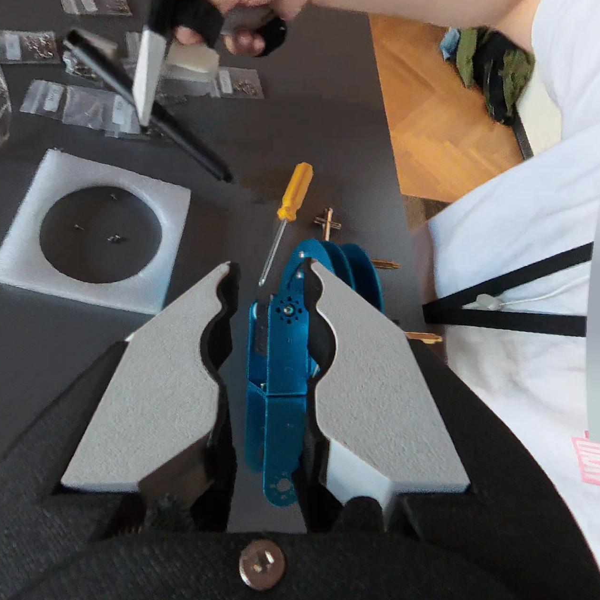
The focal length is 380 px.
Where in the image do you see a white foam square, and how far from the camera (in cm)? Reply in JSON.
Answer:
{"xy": [26, 252], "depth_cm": 25.9}

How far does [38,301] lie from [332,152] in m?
0.318

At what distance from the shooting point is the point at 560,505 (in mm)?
63

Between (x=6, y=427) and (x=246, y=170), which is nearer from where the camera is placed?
(x=6, y=427)

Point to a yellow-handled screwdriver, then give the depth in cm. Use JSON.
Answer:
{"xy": [294, 191], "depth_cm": 36.2}

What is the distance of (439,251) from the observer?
0.417m

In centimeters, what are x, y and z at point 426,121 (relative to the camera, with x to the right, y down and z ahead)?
(77.7, -111.5, 243.3)

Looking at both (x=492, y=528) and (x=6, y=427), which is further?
(x=6, y=427)

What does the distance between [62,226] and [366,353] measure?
11.46 inches

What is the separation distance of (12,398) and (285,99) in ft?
1.257

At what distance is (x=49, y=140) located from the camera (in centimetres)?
30.8

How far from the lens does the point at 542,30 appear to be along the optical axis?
369mm

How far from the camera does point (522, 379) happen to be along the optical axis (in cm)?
32.0

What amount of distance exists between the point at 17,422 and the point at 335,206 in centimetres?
32.1

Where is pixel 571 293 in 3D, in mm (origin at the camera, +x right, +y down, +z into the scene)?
(197, -5, 294)

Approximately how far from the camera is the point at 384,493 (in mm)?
64

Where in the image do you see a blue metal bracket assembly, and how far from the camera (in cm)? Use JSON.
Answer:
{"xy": [277, 375], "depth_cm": 21.9}

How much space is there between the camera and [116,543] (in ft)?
0.167

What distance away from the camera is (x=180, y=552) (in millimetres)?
50
